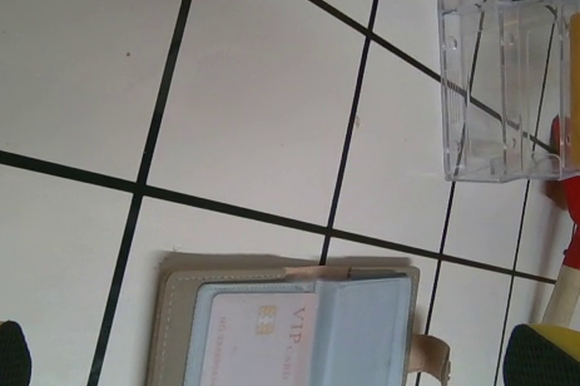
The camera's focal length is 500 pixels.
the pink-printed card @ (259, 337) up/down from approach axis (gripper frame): Down 0.080 m.
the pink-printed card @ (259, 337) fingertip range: 0.113 m.
